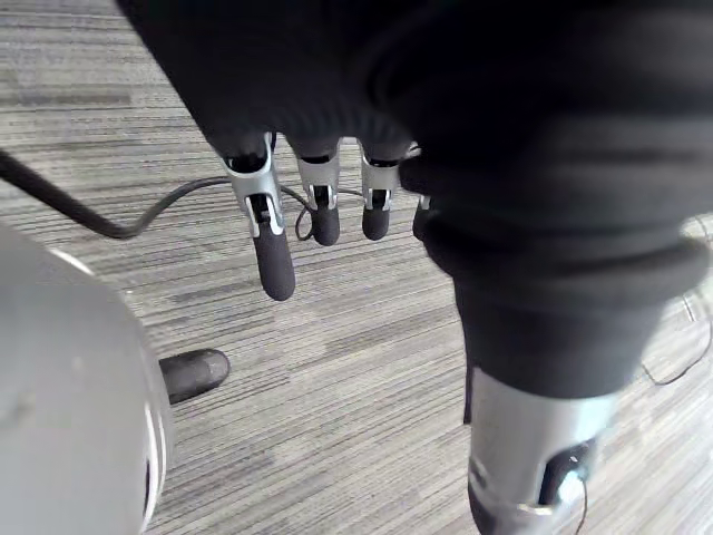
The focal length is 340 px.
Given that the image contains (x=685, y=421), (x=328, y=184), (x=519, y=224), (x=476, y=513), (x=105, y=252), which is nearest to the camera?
(x=519, y=224)

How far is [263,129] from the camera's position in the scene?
0.291 feet

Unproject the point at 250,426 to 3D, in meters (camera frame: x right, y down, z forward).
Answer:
(-0.181, 0.227, 0.526)

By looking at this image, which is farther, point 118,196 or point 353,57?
point 118,196

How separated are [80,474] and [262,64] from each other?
19.5 centimetres

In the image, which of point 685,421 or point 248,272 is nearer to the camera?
point 248,272

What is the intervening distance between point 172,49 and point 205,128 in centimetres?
2.2

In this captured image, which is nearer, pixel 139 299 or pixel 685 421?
pixel 139 299

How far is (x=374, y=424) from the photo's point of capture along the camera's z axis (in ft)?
2.049

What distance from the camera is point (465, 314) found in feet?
0.253

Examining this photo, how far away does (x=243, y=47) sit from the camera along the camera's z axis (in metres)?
0.064

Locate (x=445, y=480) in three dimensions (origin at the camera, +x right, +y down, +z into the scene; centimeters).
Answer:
(15.8, 40.5, 68.4)

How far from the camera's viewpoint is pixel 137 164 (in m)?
0.513

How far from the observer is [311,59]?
0.065 m

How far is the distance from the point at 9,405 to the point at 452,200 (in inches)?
7.66

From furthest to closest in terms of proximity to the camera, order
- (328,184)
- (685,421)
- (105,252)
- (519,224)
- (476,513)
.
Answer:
(685,421) > (105,252) > (328,184) > (476,513) > (519,224)

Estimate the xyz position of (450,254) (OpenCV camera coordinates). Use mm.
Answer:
(17, -5, 70)

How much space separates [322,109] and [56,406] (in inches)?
7.12

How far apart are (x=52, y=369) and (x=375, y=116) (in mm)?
189

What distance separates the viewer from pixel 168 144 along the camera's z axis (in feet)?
1.737

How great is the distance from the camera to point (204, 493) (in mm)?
497

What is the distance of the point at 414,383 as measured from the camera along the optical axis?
2.181ft

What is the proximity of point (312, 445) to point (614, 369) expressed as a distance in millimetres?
586
